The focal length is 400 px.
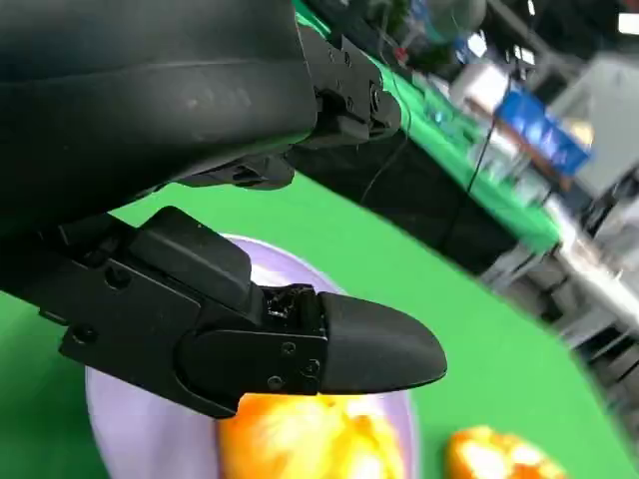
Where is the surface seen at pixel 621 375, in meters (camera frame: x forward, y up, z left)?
(2.494, -0.871, -1.904)

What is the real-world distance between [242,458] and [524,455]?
0.767 ft

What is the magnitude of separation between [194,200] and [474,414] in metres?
0.297

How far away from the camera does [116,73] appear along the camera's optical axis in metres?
0.055

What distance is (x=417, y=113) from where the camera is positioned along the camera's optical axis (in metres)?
0.844

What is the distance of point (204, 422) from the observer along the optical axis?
0.629 ft

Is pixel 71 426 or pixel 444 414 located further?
pixel 444 414

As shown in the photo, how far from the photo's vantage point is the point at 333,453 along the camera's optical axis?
16.9 cm

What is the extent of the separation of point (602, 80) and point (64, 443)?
66.03 inches

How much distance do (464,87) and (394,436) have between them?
2056mm

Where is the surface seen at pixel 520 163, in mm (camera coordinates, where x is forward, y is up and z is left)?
(900, 180, -450)

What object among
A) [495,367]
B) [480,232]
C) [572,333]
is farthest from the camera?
[572,333]

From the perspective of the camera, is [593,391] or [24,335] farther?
[593,391]

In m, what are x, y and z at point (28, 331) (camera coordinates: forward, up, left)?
(0.175, -0.041, 0.133)

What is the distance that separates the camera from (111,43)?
0.055m

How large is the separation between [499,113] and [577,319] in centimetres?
65.7

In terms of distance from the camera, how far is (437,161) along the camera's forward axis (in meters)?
0.825

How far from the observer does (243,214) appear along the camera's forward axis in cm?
34.5

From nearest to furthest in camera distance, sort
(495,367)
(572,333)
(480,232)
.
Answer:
(495,367) < (480,232) < (572,333)

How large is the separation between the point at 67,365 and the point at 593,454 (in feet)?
1.612

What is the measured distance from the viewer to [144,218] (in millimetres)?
269

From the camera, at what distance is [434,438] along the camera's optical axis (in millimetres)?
285

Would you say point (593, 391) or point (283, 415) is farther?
point (593, 391)
